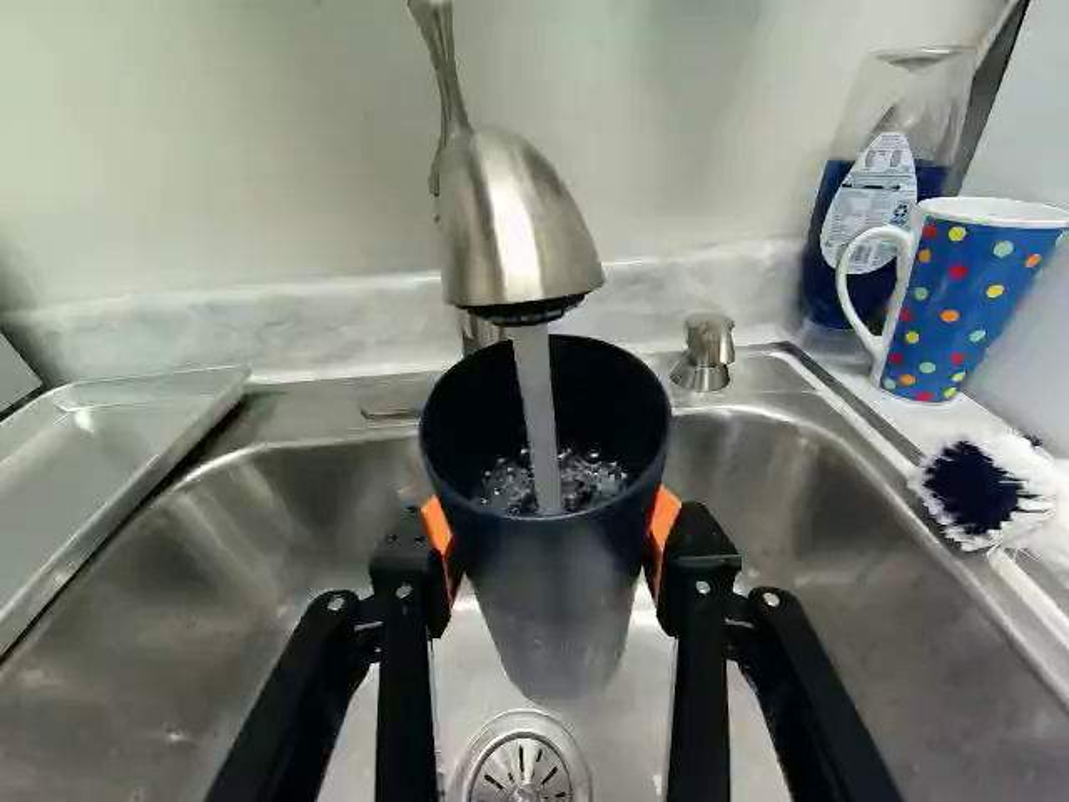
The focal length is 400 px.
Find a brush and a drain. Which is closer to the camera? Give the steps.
Brush: at (982, 488), depth: about 20.7 cm
Drain: at (523, 772), depth: about 32.7 cm
Compare the depths: 20.7 < 32.7
Closer to the camera: brush
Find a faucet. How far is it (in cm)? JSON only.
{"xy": [513, 226], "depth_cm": 11.7}
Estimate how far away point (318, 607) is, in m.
0.12
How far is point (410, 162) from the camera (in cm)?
36.3
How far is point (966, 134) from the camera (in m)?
0.33
